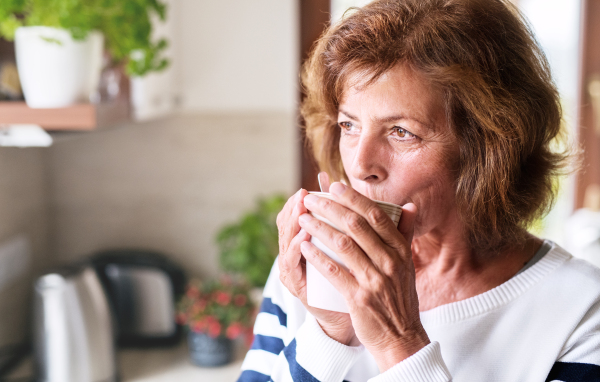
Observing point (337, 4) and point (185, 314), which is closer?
point (185, 314)

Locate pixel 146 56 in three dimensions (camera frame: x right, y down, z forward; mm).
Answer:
(-388, -340, 1438)

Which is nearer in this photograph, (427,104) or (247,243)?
(427,104)

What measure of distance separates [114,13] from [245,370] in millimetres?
912

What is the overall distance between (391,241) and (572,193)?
233cm

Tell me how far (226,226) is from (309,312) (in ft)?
4.25

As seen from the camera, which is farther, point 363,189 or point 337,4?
point 337,4

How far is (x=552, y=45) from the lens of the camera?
8.55 ft

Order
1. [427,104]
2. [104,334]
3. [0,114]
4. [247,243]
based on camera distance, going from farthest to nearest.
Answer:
[247,243], [104,334], [0,114], [427,104]

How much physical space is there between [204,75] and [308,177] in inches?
22.3

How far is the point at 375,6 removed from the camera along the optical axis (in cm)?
89

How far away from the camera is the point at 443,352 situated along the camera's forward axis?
0.90m

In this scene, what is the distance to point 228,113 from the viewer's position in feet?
7.01

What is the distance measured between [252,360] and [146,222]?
1304 millimetres

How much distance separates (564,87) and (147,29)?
2.01 meters

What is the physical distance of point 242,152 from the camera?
217 centimetres

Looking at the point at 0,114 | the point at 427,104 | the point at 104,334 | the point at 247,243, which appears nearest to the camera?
the point at 427,104

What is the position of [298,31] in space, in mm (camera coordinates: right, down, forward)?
(-6, -613, 2188)

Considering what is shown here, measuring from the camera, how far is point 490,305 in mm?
907

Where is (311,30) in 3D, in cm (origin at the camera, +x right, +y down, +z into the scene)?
(5, -63, 224)

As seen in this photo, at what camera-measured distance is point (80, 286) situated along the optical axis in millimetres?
1574

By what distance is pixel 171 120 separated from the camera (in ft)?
7.05

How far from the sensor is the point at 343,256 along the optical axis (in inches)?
27.8
